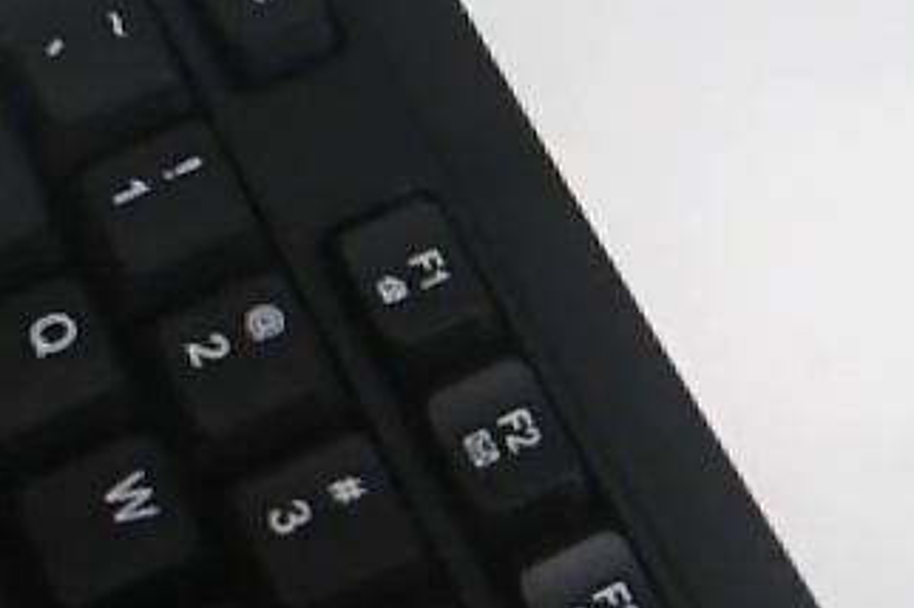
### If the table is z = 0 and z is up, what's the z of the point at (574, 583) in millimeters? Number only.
17

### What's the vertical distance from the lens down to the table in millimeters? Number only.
146

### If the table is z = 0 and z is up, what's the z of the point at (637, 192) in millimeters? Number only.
0

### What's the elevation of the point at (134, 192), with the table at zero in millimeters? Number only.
15

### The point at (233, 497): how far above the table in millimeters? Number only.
15

